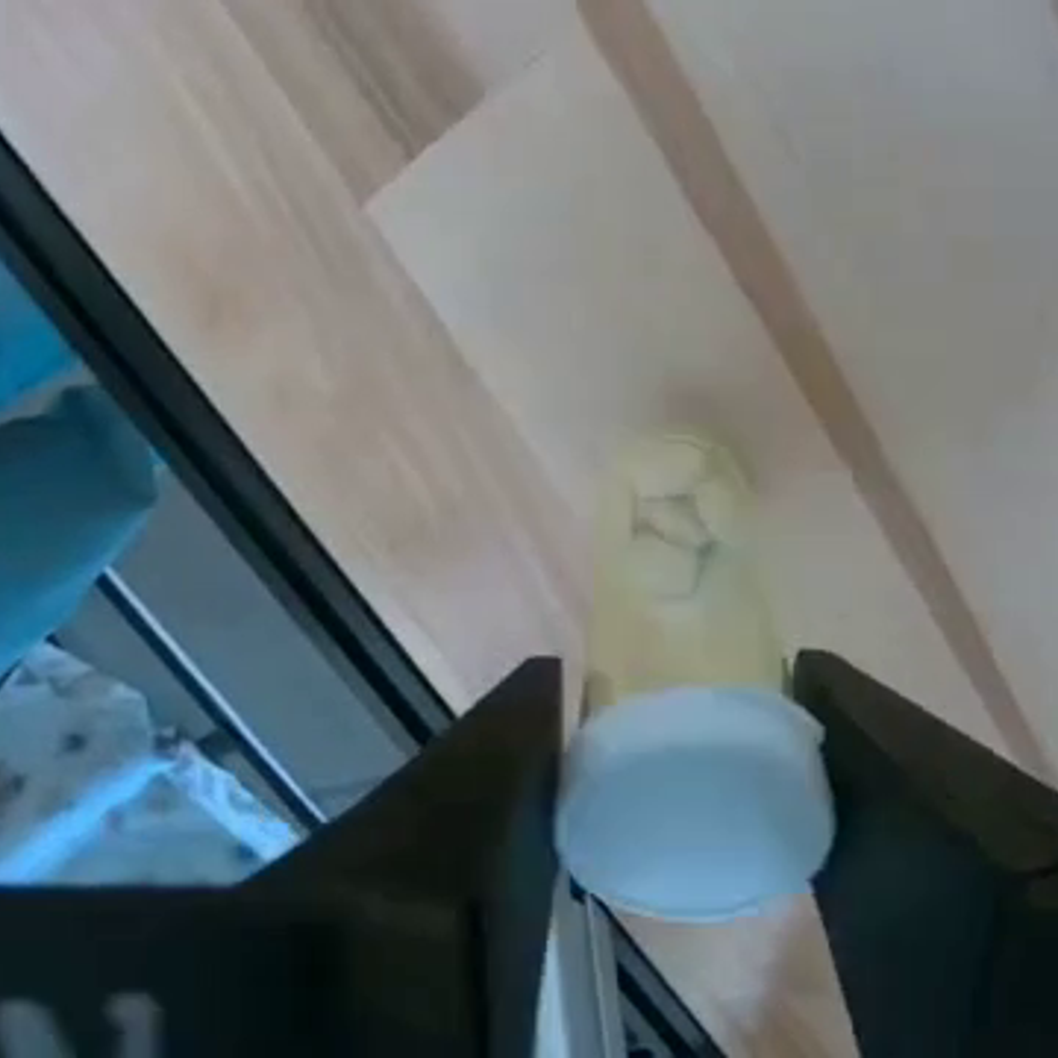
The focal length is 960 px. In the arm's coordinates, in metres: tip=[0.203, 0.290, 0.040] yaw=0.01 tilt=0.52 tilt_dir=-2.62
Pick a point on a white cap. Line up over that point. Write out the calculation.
White cap: pixel (697, 792)
Spot straight below the gripper: (675, 697)
Offset right in the image ≈ 0.009 m
Offset up in the image ≈ 0.009 m (as if seen from straight overhead; perspective puts the point's pixel below the landing spot)
Image right, in the arm's axes = (cos(yaw), sin(yaw)) = (cos(0.01), sin(0.01)) = (1.000, 0.010)
Image up, in the arm's axes = (-sin(yaw), cos(yaw)) = (-0.010, 1.000)
Move = offset right × image right + offset up × image up = 0.009 × (1.000, 0.010) + 0.009 × (-0.010, 1.000) = (0.009, 0.009) m
New position = tip + move = (0.203, 0.290) + (0.009, 0.009) = (0.212, 0.299) m
Distance to move = √(0.009² + 0.009²) = 0.013 m
Lined up to begin with (within 0.02 m)? 0.013 < 0.02, so yes
